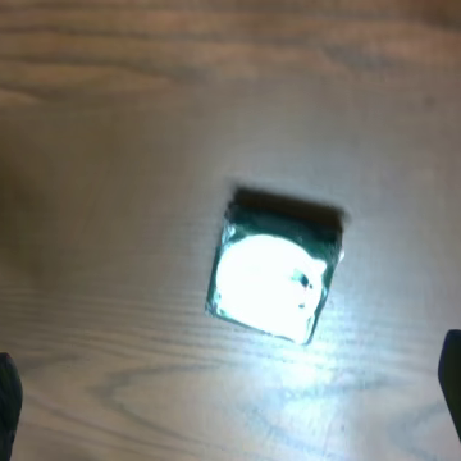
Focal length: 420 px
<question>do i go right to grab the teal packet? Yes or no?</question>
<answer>Yes.</answer>
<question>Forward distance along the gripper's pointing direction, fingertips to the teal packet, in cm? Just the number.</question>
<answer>12.1</answer>
